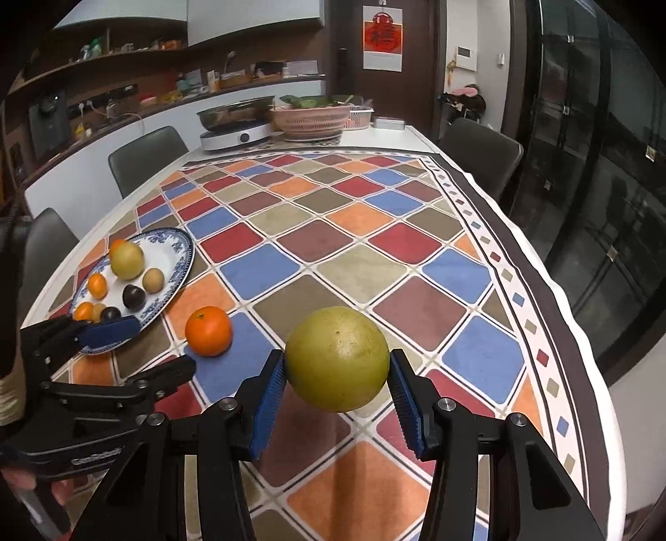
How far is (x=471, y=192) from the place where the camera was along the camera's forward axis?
1.353 ft

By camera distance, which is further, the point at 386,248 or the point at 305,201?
the point at 305,201

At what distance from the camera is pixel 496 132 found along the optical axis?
474mm

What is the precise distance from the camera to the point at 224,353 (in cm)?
19.1

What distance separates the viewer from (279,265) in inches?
10.48

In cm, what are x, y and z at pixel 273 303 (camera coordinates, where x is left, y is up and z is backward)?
(5.8, -1.5, -22.9)

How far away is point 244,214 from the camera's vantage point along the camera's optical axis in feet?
1.144

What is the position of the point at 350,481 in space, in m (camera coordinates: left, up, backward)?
(-0.008, -0.120, -0.125)

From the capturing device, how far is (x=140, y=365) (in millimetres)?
175

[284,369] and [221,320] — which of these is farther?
[221,320]

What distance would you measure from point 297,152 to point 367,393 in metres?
0.610

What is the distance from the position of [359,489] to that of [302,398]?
0.081 metres

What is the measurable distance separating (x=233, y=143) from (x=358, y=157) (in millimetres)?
383

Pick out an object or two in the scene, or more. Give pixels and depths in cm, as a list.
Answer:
- cooker (235,135): 60.6 cm
- yellow-green fruit (337,359): 9.5 cm
- tabletop (410,135): 75.8 cm
- checked cloth (333,233): 30.6 cm

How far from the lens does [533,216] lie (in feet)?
4.069

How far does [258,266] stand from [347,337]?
0.193 m

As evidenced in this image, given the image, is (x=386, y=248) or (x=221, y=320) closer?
(x=221, y=320)

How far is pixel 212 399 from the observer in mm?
161
